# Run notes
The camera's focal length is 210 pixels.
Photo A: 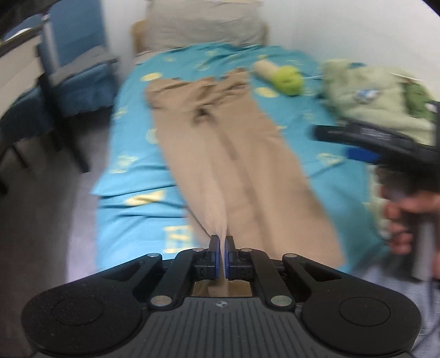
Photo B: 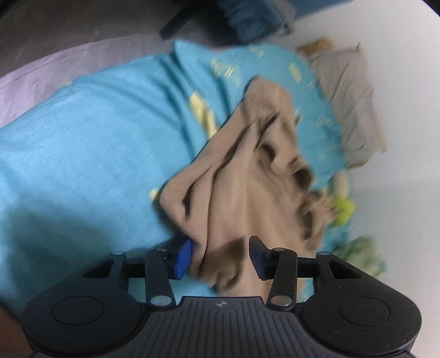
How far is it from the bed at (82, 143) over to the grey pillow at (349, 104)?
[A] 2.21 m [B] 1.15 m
B
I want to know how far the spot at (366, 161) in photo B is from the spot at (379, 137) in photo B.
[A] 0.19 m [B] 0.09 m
A
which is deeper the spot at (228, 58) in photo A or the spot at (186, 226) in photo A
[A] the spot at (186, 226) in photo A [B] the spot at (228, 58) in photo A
B
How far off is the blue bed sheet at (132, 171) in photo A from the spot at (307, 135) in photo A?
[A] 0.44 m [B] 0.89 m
A
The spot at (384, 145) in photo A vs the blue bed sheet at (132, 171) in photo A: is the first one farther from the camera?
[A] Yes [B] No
B
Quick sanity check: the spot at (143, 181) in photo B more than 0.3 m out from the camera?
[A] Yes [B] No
B
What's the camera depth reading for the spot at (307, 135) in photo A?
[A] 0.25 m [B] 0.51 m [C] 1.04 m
B
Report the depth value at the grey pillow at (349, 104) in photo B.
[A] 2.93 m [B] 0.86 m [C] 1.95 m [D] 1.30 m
B
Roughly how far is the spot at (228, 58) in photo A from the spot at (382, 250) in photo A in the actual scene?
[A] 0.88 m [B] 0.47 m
A
